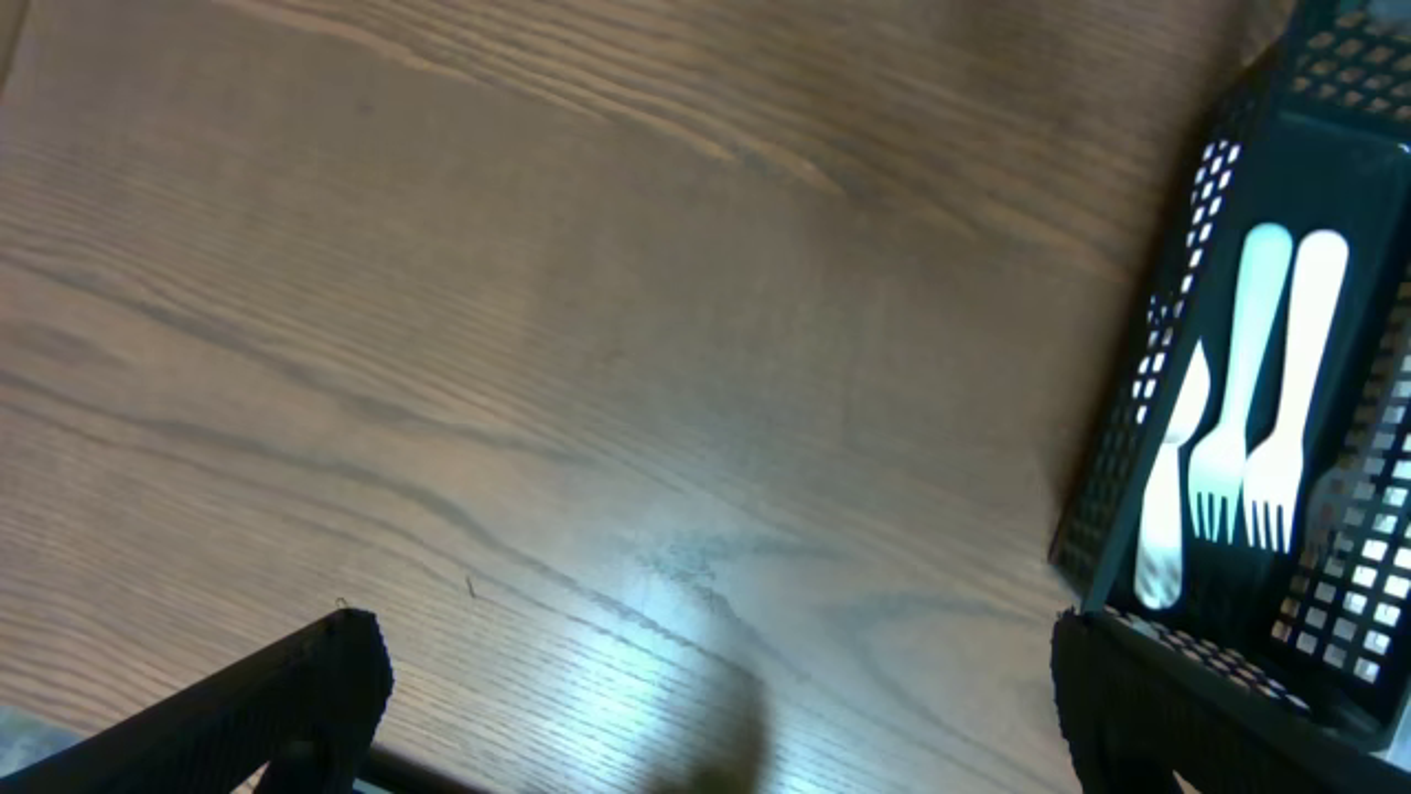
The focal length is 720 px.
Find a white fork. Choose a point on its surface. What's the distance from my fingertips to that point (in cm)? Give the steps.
Where the fingertips would meet: pixel (704, 651), depth ≈ 9.5 cm
White fork: pixel (1319, 265), depth ≈ 35.2 cm
Ahead = object depth - fingertip depth = 35.2 - 9.5 = 25.7 cm
Right of the fingertips ≈ 30.4 cm
Down from the fingertips ≈ -9.9 cm
Distance = √(ahead² + right² + down²) = √(25.7² + 30.4² + (-9.9)²) = 41.0 cm
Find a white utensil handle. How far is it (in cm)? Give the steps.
Pixel: (1266, 254)
Edge pixels: (1232, 424), (1272, 223)
Apparent size = √((1272 - 1232)² + (424 - 223)²) = 205 px
Physical size ≈ 10.2 cm
Depth = focal length × physical size / apparent size = 720 × 10.2 / 205 = 35.8 cm
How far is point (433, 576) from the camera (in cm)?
41.0
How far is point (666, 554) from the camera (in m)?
0.40
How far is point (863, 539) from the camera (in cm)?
38.4
